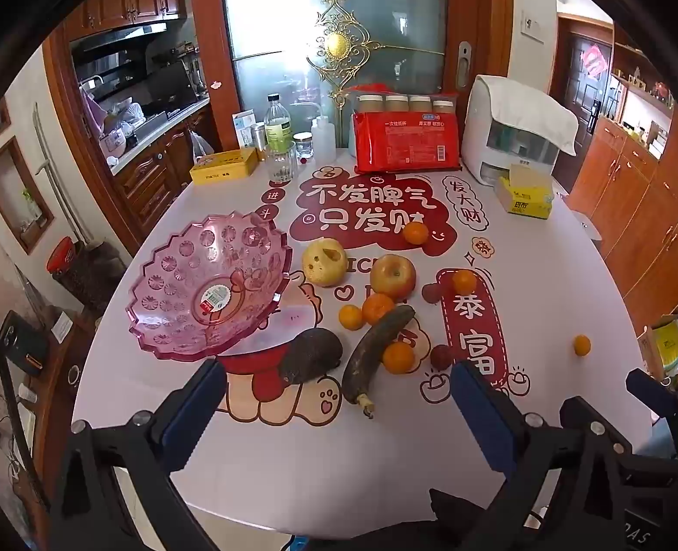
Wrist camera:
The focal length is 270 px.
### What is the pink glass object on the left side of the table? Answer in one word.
Bowl

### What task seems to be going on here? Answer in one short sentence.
A robot with two arms seems to be about to sort or pick up the fruit on the table.

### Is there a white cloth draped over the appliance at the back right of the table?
Yes, there is.

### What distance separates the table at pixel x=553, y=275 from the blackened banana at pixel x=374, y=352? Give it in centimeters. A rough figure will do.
42 centimetres

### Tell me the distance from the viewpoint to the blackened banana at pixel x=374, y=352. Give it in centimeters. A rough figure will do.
31 centimetres

